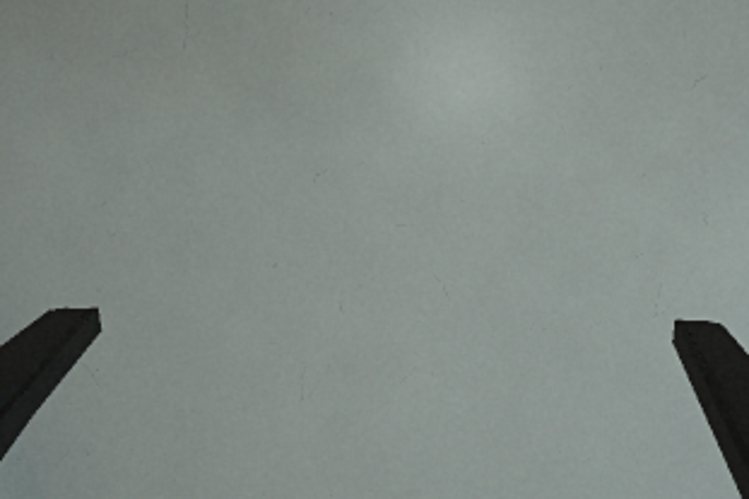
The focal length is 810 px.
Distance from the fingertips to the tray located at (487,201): 0.07 m.
